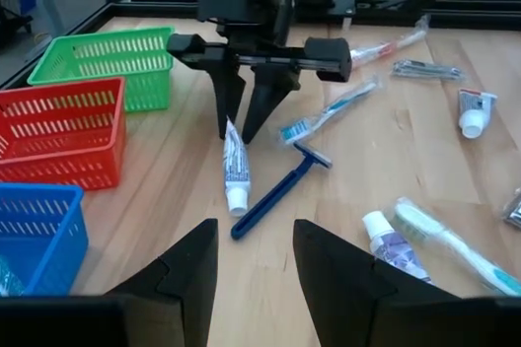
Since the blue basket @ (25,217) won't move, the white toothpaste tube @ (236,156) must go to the left in the image to meet it.
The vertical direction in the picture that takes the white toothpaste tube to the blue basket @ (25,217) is down.
